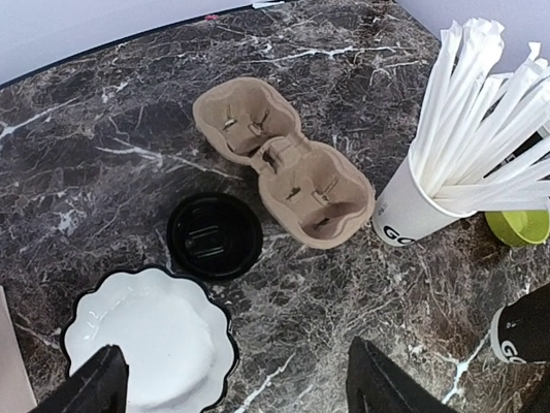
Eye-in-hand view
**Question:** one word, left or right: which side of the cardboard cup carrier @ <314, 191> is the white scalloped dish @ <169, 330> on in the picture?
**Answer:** left

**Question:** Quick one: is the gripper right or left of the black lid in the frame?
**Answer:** right

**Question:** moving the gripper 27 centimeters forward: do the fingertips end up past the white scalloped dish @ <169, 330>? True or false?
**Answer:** true

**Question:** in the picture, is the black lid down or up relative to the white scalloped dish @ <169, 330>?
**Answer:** up

